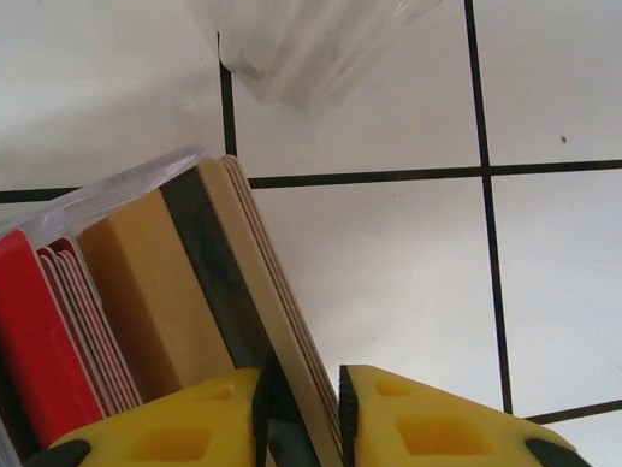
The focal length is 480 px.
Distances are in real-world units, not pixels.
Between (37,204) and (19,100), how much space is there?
0.034 meters

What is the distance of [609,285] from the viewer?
203mm

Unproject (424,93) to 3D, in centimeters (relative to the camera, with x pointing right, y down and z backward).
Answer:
(4.4, -5.5, -18.4)

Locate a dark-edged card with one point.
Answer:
(212,261)

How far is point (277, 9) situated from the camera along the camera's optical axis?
0.112 m

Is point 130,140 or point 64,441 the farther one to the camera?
point 130,140

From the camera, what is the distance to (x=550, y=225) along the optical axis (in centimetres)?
19.7

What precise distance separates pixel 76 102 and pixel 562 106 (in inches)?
7.47

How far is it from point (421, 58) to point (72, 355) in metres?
0.158

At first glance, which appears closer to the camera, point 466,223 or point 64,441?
point 64,441

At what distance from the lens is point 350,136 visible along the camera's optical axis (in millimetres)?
176

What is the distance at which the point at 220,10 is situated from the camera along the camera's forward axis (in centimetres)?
15.5

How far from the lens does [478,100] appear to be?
0.190m

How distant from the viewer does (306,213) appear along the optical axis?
0.171m

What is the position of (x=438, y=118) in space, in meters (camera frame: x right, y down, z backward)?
(0.050, -0.045, -0.186)

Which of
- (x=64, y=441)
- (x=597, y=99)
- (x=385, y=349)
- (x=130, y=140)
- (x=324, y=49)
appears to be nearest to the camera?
(x=64, y=441)

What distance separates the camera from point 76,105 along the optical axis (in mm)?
153

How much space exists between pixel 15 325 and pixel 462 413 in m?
0.087
